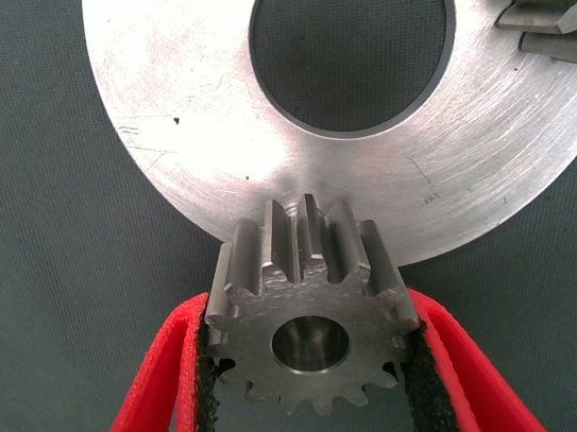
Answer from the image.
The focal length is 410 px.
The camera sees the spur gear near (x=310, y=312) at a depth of 0.08m.
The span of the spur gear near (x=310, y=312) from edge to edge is 0.04m.
